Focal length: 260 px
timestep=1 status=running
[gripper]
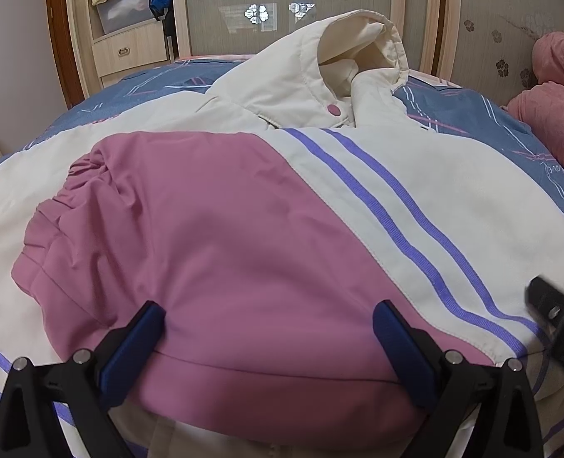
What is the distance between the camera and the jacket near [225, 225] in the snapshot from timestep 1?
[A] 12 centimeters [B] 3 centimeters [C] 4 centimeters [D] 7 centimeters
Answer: [A] 12 centimeters
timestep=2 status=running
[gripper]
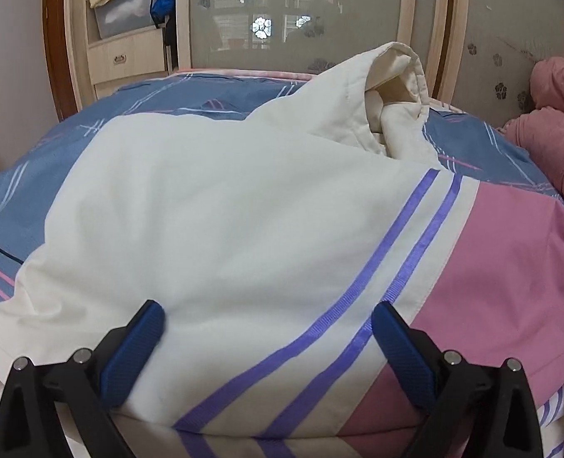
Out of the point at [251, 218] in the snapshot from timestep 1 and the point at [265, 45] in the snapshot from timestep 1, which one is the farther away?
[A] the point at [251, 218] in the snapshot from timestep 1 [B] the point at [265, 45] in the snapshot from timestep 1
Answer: [B] the point at [265, 45] in the snapshot from timestep 1
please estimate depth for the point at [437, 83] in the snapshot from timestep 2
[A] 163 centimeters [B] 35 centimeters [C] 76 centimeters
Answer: [C] 76 centimeters
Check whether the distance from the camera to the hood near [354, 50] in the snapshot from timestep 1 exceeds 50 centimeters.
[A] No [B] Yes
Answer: [A] No
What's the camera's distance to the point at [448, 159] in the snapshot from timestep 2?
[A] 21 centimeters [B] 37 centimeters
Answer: [B] 37 centimeters
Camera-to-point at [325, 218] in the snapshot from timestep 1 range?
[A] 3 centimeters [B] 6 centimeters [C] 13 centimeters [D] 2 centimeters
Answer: [C] 13 centimeters
